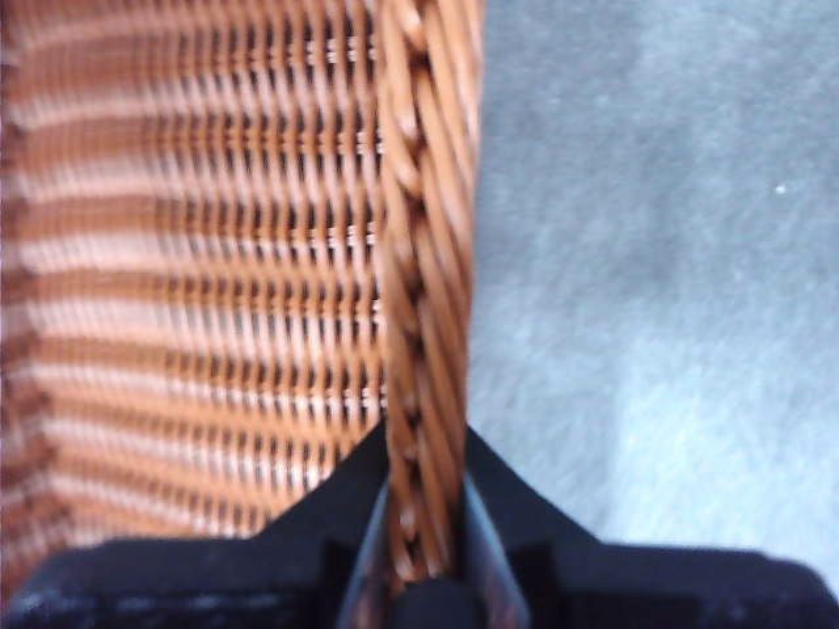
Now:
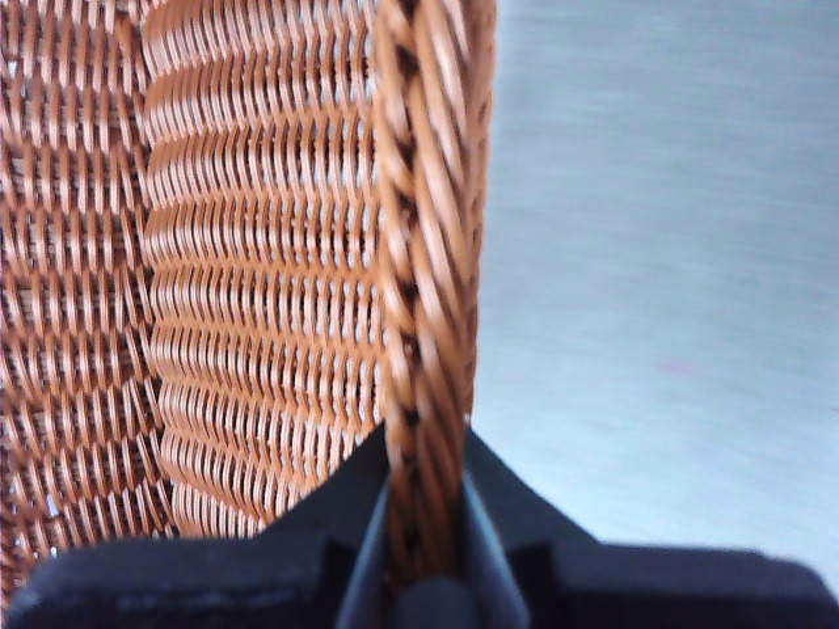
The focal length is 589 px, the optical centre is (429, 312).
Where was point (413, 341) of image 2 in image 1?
moved
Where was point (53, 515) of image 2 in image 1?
out of view
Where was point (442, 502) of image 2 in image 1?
moved
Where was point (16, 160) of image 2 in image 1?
out of view
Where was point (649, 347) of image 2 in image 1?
hidden
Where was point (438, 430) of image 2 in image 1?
moved
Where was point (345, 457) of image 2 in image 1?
on the gripper
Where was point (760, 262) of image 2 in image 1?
[705, 336]
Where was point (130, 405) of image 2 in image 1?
out of view
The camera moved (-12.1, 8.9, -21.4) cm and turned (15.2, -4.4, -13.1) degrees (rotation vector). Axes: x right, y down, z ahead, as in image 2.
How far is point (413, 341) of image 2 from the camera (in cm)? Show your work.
Match in image 1: it moved, so can't triangulate
Depth ≈ 10.2 cm
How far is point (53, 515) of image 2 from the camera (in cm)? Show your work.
Match in image 1: out of view, so can't triangulate
Depth ≈ 25.4 cm
